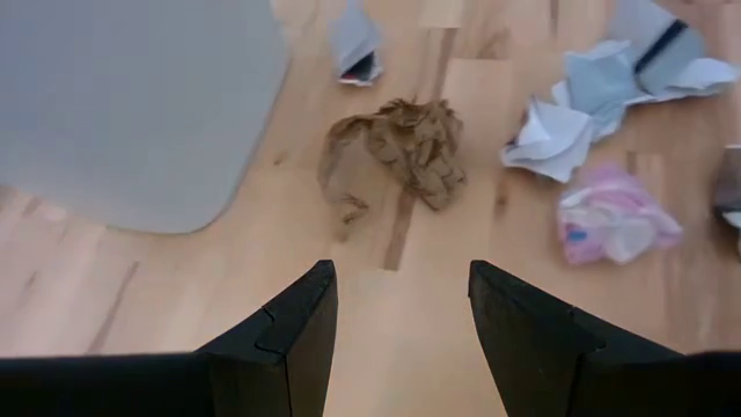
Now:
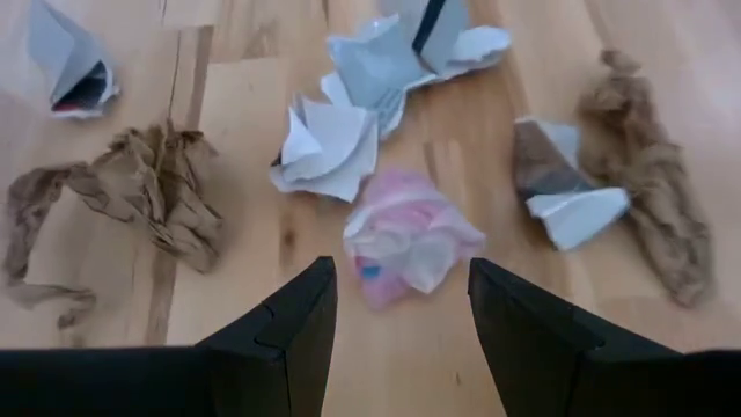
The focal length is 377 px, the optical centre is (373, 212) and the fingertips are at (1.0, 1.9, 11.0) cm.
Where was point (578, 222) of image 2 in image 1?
out of view
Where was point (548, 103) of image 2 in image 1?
out of view
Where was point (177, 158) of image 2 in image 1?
[440, 125]
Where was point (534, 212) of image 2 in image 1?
[733, 222]
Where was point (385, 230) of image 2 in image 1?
[599, 207]
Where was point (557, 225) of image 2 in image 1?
out of view
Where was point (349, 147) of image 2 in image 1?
[568, 142]
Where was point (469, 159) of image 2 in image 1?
[670, 171]
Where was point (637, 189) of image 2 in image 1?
out of view
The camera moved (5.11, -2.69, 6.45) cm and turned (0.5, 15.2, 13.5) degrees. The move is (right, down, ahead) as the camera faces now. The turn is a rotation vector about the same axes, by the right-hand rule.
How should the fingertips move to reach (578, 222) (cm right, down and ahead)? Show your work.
Match in image 1: out of view, so can't triangulate
Depth ≈ 15.1 cm
Right of the camera = (x − centre x) × depth / focal length = (578 − 373) × 15.1 / 377 = 8.2 cm
Down from the camera = (y − centre y) × depth / focal length = (222 − 212) × 15.1 / 377 = 0.4 cm
Offset = (right, down, depth) − fingertips = (8.2, 0.4, 15.1) − (1.0, 1.9, 11.0) = (7.2, -1.5, 4.1) cm
Would the fingertips close on that exact spot? no
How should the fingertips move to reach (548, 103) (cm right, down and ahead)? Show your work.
Match in image 1: out of view, so can't triangulate
Depth ≈ 19.2 cm
Right of the camera = (x − centre x) × depth / focal length = (548 − 373) × 19.2 / 377 = 8.9 cm
Down from the camera = (y − centre y) × depth / focal length = (103 − 212) × 19.2 / 377 = -5.6 cm
Offset = (right, down, depth) − fingertips = (8.9, -5.6, 19.2) − (1.0, 1.9, 11.0) = (7.9, -7.5, 8.2) cm
Would the fingertips close on that exact spot? no
